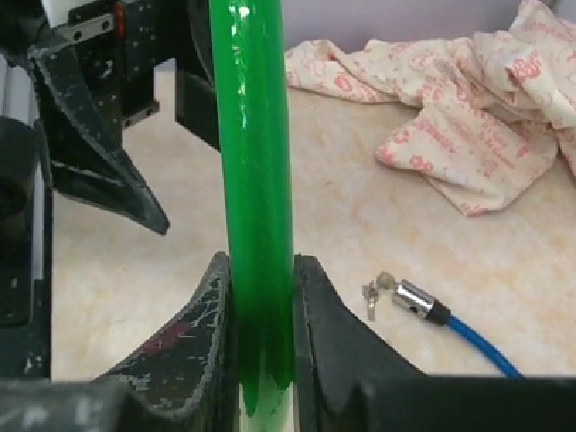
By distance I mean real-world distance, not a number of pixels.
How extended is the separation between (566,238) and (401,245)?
0.226 m

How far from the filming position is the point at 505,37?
30.05 inches

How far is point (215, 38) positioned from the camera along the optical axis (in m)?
0.107

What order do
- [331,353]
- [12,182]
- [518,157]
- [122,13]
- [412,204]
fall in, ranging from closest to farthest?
[331,353], [122,13], [12,182], [412,204], [518,157]

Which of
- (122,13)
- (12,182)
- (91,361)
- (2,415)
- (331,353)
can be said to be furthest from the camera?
(91,361)

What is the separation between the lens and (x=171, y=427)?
42mm

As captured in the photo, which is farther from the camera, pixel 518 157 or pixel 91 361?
pixel 518 157

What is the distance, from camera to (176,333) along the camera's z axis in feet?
0.313

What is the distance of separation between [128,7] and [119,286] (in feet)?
1.093

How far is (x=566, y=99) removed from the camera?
2.259ft

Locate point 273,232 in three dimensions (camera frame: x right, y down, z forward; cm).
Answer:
(-0.3, 0.3, 11.5)

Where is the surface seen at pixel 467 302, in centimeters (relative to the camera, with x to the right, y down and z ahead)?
(19.7, 9.4, 67.6)

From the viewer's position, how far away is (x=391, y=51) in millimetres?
856

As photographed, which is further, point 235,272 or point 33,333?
point 33,333

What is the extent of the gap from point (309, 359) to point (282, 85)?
0.049 metres

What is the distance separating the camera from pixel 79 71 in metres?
0.325

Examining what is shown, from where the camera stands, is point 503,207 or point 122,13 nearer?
point 122,13

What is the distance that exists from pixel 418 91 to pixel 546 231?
0.244m

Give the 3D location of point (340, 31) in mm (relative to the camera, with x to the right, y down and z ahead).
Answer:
(77, -272, 891)

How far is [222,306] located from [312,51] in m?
0.787

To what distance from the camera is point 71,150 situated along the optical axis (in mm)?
352

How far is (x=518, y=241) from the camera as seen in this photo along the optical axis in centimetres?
74.5

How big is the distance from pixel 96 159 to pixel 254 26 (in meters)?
0.264
